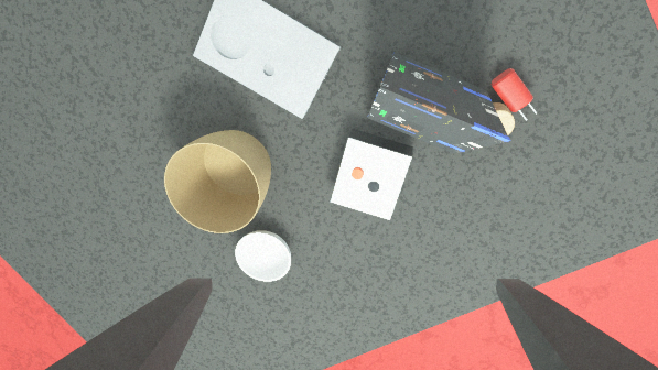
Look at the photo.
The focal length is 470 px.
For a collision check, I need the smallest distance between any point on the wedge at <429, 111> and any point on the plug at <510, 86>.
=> Roughly 8 mm.
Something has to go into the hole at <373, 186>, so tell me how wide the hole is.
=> Roughly 15 mm.
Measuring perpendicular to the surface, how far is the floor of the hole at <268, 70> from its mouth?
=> Roughly 8 mm.
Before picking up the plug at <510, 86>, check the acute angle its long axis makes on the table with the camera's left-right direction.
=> Roughly 48°.
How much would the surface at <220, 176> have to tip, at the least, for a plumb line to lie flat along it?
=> Roughly 90°.
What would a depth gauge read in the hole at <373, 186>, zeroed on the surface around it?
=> Roughly 26 mm.
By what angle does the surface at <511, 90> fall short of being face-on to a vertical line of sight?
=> Roughly 0°.
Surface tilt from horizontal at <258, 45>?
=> Roughly 0°.
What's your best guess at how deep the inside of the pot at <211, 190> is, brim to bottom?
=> Roughly 84 mm.
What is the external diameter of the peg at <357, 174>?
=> Roughly 15 mm.
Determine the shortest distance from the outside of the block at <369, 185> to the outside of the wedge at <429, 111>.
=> Roughly 12 mm.
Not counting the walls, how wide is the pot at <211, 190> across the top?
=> Roughly 117 mm.
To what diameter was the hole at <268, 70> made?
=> Roughly 15 mm.
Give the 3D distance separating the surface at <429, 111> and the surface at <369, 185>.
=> Roughly 209 mm.
